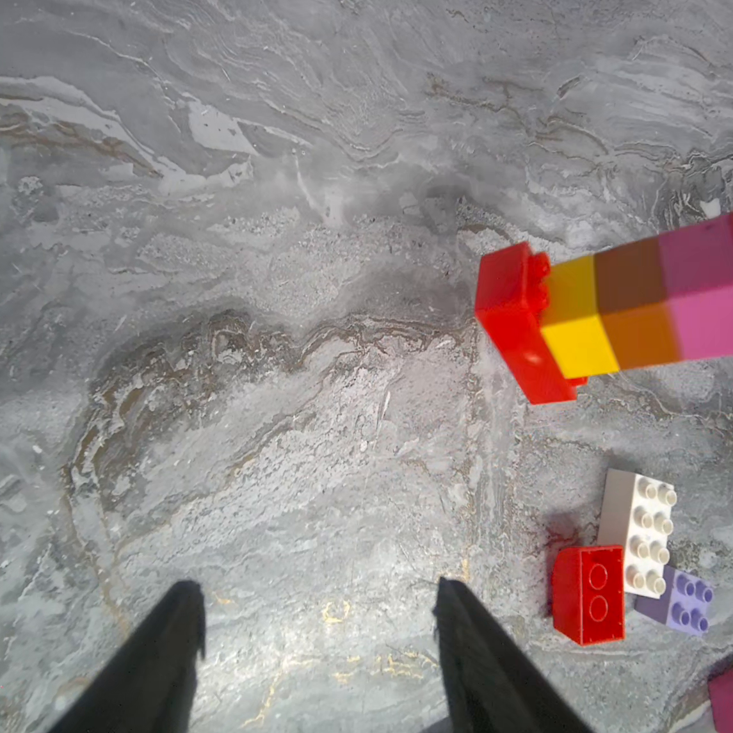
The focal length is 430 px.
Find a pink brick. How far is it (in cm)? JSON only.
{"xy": [712, 315], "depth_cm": 14.9}
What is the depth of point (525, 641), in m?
0.250
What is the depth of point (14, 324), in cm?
18.3
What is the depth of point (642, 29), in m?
0.306
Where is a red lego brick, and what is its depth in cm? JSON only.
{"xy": [589, 569], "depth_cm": 23.9}
